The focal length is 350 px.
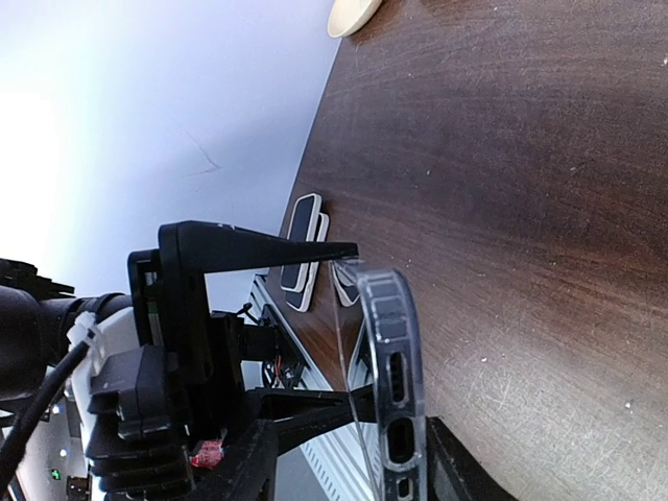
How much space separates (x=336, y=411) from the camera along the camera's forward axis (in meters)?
0.159

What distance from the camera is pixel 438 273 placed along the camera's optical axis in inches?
12.47

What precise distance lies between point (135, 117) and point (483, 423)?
27.61 inches

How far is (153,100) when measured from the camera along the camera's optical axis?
56.3cm

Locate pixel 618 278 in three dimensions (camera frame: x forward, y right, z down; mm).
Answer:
(175, 177, 19)

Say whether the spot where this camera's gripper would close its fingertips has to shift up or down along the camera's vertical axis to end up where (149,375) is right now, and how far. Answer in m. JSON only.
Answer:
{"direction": "up", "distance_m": 0.022}

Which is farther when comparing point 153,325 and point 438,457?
point 153,325

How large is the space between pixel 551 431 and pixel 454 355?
0.109 metres

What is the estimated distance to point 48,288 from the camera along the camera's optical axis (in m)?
0.187

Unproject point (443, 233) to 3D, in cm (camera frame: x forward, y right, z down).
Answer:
(32.3, 9.7, -1.4)

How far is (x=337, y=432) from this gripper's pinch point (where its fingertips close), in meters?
0.354

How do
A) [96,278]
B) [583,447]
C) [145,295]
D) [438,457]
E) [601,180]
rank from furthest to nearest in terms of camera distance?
[96,278] → [601,180] → [583,447] → [145,295] → [438,457]

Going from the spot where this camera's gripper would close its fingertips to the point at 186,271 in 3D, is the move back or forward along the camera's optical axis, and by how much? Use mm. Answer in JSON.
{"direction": "forward", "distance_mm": 44}

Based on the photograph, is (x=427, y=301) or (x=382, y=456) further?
(x=427, y=301)

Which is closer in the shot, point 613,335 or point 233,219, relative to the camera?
point 613,335

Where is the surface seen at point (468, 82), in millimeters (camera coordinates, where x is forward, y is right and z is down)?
(319, 132, -168)

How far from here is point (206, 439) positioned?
0.150 meters

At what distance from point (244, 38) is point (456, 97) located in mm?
482

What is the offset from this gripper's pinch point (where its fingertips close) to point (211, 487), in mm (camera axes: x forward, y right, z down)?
(-34, -28, -5)

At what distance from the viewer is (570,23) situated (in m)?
0.215

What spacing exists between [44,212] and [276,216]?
1.605ft

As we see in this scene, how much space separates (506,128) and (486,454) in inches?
10.63

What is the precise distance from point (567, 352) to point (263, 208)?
0.625m

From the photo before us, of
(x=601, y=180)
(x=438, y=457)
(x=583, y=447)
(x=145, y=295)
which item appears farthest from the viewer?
(x=601, y=180)

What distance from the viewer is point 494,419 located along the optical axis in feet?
0.762

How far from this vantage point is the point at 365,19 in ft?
1.698

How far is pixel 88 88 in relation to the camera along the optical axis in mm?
496
